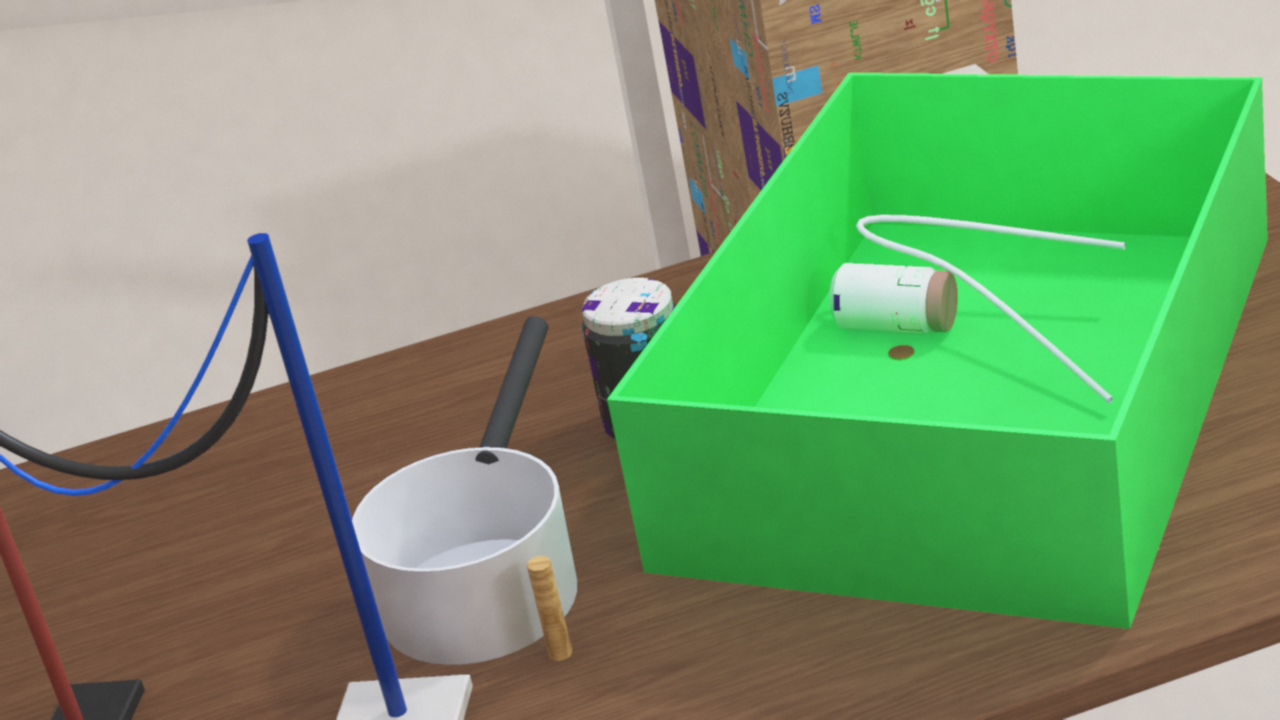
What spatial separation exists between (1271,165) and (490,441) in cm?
227.7

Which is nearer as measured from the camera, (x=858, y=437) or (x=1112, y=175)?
(x=858, y=437)

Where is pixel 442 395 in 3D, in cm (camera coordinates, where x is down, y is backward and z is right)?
(3.4, -211.2, -19.0)

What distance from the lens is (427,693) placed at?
5.562 feet

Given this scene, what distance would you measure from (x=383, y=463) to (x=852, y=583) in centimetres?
50.9

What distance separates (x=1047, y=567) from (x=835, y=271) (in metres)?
0.587

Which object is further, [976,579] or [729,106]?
[729,106]

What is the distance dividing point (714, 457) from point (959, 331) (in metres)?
0.421

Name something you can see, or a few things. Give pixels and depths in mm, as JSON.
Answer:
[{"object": "cylinder", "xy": [549, 608], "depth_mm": 1699}]

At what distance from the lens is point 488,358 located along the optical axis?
2.158 metres

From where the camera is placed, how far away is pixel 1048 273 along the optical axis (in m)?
2.105

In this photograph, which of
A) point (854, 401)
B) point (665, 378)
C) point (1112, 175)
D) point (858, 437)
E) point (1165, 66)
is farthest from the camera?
point (1165, 66)

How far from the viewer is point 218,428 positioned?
1.556 metres

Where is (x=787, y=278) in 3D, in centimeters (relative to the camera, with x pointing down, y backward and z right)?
(-7.6, -204.4, 13.7)

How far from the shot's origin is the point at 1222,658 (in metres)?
1.629

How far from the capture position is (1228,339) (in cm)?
193.8

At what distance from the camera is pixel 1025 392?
6.346 ft

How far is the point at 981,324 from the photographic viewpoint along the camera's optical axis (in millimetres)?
2046
